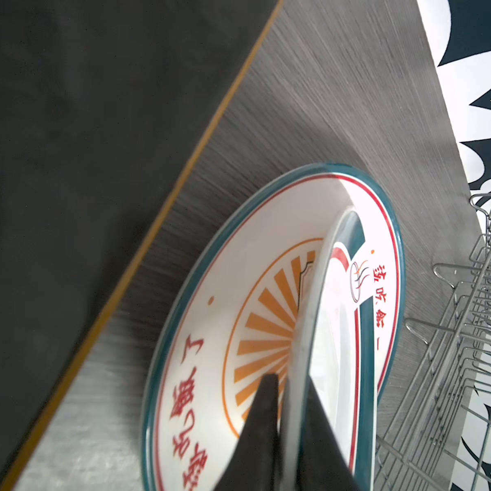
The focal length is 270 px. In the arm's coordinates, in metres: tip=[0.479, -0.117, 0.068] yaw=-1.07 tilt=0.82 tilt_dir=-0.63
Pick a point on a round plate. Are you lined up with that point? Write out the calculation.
Round plate: pixel (226, 338)
Going straight down, the gripper lands at: (216, 345)
Offset right in the picture ≈ 0.006 m
Offset up in the picture ≈ 0.000 m
Picture right, in the arm's axes = (cos(yaw), sin(yaw)) = (cos(-1.07), sin(-1.07)) = (0.480, -0.877)
Picture up, in the arm's axes = (-sin(yaw), cos(yaw)) = (0.877, 0.480)
Move = offset right · picture right + offset up · picture up = 0.006 · (0.480, -0.877) + 0.000 · (0.877, 0.480) = (0.003, -0.005) m
Goal = tip + move = (0.479, -0.117) + (0.003, -0.005) = (0.482, -0.122) m
Length of the move = √(0.003² + (-0.005)²) = 0.006 m
Lined up (within 0.02 m)? 0.006 < 0.02, so yes
